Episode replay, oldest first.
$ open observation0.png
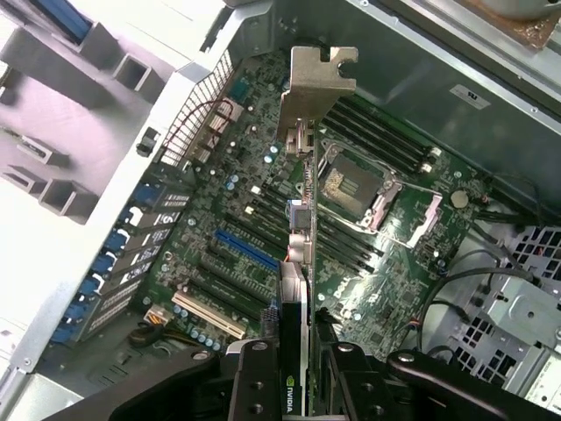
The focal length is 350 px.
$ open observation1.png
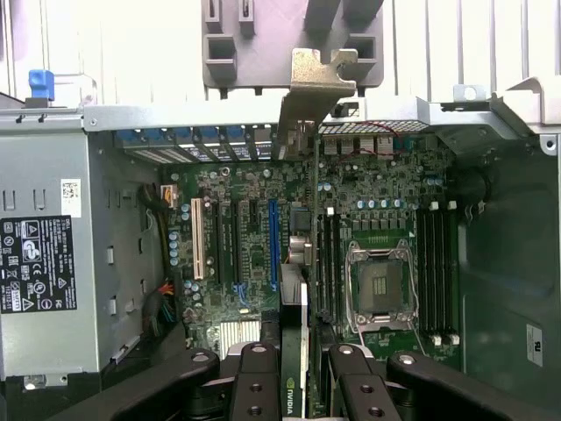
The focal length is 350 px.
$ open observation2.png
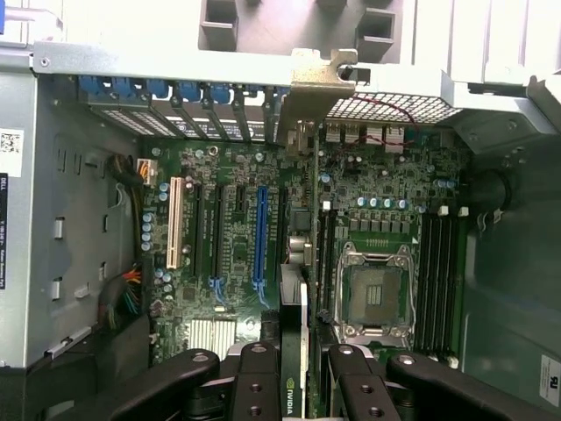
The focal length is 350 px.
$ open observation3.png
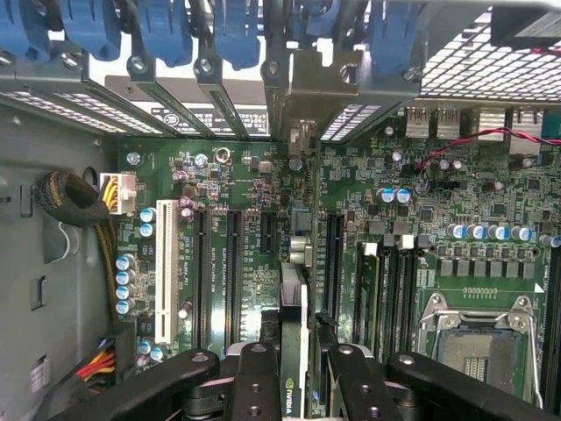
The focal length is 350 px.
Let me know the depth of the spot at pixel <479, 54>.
120 millimetres
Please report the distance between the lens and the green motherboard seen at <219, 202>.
214 millimetres
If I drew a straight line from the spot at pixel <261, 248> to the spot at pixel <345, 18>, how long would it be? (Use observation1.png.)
280 millimetres
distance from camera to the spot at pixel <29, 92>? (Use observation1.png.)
383 millimetres
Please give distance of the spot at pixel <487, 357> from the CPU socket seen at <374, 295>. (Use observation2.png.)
110 millimetres
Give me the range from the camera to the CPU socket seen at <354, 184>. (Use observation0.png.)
378 millimetres
